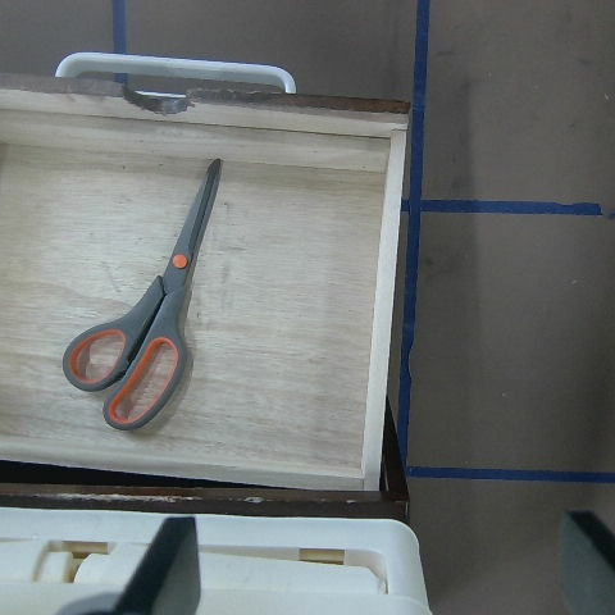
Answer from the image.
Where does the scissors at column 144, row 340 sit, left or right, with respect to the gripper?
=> Left.
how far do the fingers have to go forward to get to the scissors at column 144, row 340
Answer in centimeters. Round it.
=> Approximately 25 centimeters.
